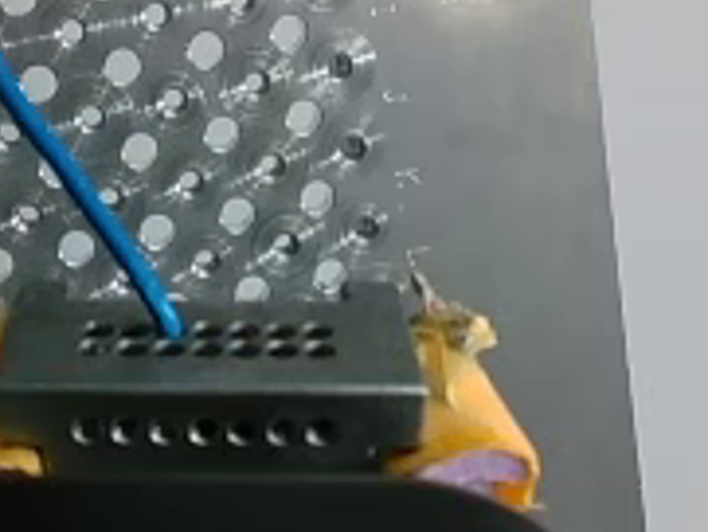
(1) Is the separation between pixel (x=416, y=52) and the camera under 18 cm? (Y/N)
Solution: N
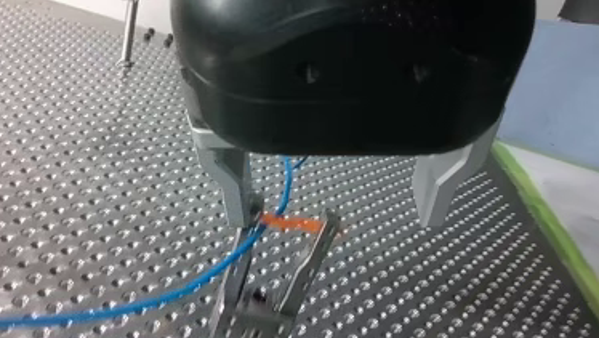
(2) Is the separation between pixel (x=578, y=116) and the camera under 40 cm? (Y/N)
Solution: N
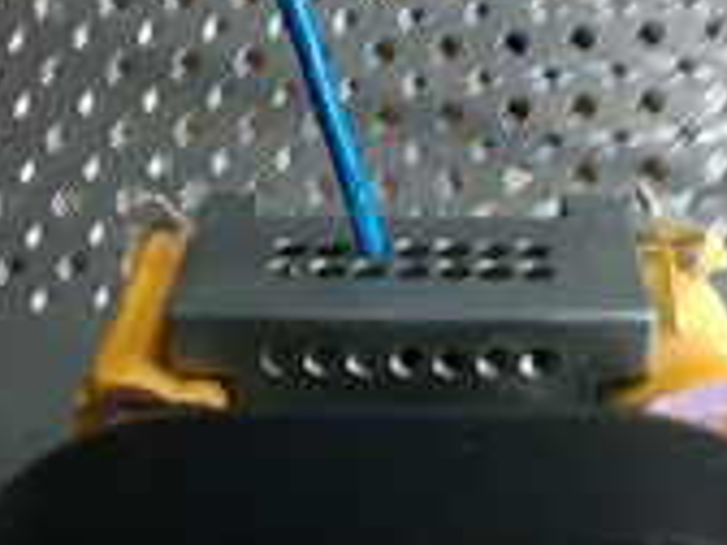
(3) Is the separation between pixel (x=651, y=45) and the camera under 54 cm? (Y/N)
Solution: Y
